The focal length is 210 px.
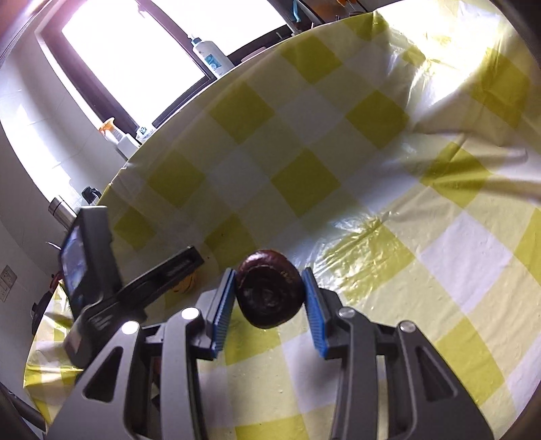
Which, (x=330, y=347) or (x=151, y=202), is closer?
(x=330, y=347)

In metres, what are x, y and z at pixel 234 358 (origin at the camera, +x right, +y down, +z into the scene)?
(-0.029, 0.111, 0.142)

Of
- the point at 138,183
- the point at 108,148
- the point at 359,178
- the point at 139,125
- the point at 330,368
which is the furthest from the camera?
the point at 139,125

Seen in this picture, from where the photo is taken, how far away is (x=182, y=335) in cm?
6.2

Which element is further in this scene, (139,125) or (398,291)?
(139,125)

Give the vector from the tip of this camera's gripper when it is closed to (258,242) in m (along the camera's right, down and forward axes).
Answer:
(-0.013, -0.015, 0.095)

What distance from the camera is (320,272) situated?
15.6cm

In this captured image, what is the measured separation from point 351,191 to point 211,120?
0.555 feet

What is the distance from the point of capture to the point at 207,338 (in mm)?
68

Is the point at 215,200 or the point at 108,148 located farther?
the point at 108,148

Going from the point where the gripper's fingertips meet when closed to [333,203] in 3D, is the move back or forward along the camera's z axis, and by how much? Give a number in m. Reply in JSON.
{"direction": "forward", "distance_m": 0.065}

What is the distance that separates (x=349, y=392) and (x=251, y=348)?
12.0cm

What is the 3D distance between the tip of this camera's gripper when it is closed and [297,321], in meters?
0.04

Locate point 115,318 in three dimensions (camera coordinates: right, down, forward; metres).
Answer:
(-0.095, 0.059, 0.091)

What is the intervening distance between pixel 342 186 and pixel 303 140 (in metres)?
0.07

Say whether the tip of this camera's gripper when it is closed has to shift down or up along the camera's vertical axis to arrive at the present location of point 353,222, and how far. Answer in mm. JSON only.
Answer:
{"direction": "up", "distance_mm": 37}

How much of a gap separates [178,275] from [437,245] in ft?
0.63

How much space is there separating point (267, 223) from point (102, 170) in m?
0.94

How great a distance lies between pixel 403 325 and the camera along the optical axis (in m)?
0.06

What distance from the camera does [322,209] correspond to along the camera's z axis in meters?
0.20

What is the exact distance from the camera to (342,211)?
18.3cm

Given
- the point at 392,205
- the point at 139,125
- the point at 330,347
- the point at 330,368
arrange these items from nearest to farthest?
1. the point at 330,347
2. the point at 330,368
3. the point at 392,205
4. the point at 139,125

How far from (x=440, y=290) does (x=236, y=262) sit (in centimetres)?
19.8

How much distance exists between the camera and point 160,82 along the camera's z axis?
0.71 metres

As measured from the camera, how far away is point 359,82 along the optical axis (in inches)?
7.18

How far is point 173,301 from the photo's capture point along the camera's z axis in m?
0.25

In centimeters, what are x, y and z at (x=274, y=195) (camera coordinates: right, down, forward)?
(0.5, -3.1, 22.7)
